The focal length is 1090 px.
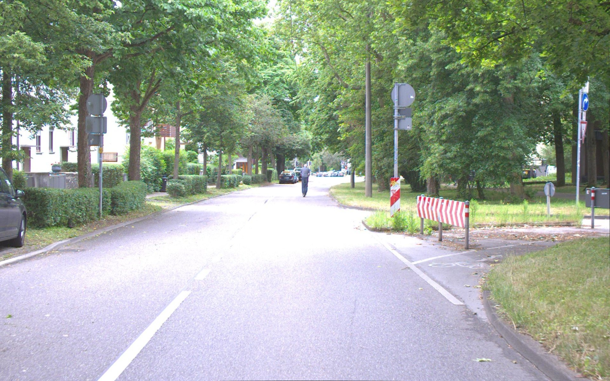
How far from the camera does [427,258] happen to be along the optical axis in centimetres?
1919

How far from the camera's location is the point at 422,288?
46.8ft

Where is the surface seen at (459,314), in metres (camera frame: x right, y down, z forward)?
(1.68, 1.37, 11.70)

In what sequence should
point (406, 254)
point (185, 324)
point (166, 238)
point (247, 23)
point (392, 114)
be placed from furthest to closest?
point (392, 114)
point (247, 23)
point (166, 238)
point (406, 254)
point (185, 324)

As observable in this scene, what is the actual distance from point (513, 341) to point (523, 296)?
1362 mm

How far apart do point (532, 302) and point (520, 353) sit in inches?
62.1

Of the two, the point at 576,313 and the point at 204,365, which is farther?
the point at 576,313

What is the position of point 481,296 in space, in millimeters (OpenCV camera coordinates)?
(2203, 1350, 13444)

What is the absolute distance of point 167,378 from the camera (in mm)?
7966

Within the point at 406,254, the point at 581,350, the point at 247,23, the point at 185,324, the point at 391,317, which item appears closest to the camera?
the point at 581,350

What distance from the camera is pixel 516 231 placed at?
2658 centimetres

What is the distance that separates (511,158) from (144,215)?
50.1ft

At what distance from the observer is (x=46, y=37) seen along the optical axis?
2279 cm

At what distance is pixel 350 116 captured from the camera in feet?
228

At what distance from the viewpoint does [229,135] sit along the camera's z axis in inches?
2903

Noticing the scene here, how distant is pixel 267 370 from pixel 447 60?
1380 inches

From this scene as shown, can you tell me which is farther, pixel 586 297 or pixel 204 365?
pixel 586 297

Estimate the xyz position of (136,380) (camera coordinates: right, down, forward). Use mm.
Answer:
(-1194, 1386, 7829)

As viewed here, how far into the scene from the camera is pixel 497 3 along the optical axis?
23.9 metres

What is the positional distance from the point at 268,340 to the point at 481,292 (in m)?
4.96

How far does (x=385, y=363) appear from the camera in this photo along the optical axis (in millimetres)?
8715

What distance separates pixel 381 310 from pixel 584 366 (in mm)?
4261

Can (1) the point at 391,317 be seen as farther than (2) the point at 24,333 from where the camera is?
Yes
